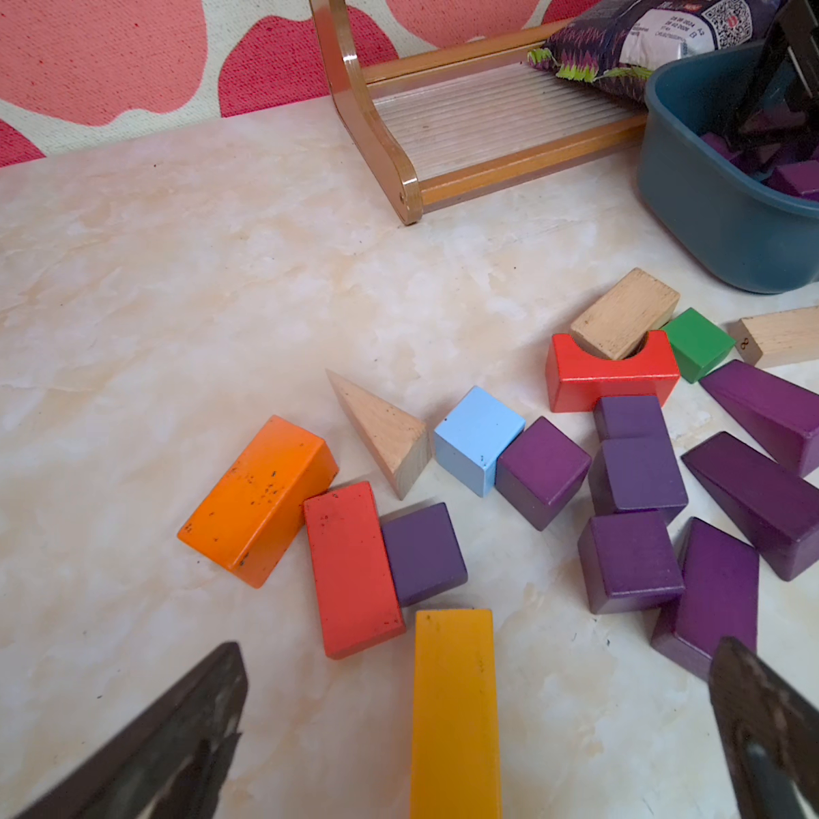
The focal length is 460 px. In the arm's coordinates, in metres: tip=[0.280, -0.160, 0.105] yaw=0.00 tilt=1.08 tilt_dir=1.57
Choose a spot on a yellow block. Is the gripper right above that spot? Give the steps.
Yellow block: at (456, 708)
Where the gripper would land: (474, 692)
Gap right in the image ≈ -0.006 m
Gap up in the image ≈ -0.004 m
Image right, in the arm's axes = (cos(yaw), sin(yaw)) = (cos(0.00), sin(0.00)) = (1.000, 0.000)
Image up, in the arm's axes = (-sin(yaw), cos(yaw)) = (0.000, 1.000)
Move = gap right × image right + gap up × image up = -0.006 × (1.000, 0.000) + (-0.004) × (0.000, 1.000) = (-0.006, -0.004) m
Goal = tip + move = (0.280, -0.160) + (-0.006, -0.004) = (0.274, -0.164) m
Length of the move = √((-0.006)² + (-0.004)²) = 0.007 m
Lined up (within 0.02 m)? 0.007 < 0.02, so yes
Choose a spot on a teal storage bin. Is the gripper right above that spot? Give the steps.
Teal storage bin: at (818, 241)
Where the gripper would land: (474, 692)
Gap right in the image ≈ 0.183 m
Gap up in the image ≈ 0.187 m
Image right, in the arm's axes = (cos(yaw), sin(yaw)) = (cos(0.00), sin(0.00)) = (1.000, 0.000)
Image up, in the arm's axes = (-sin(yaw), cos(yaw)) = (0.000, 1.000)
Move = gap right × image right + gap up × image up = 0.183 × (1.000, 0.000) + 0.187 × (0.000, 1.000) = (0.183, 0.187) m
Goal = tip + move = (0.280, -0.160) + (0.183, 0.187) = (0.463, 0.027) m
Length of the move = √(0.183² + 0.187²) = 0.262 m
Lined up (within 0.02 m)? 0.262 ≥ 0.02, so no
